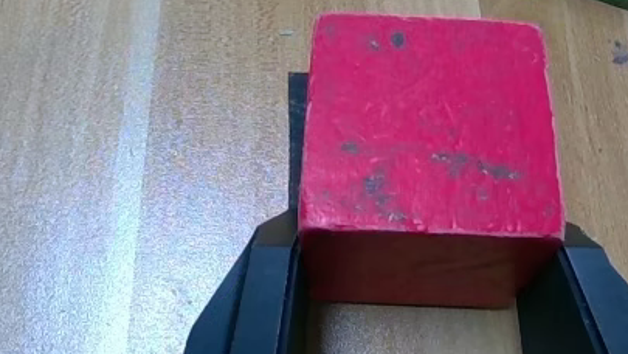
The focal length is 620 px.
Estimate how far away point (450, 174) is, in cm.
9.5
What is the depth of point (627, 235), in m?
0.133
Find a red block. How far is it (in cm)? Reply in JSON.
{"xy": [427, 146], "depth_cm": 9.7}
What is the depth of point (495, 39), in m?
0.105
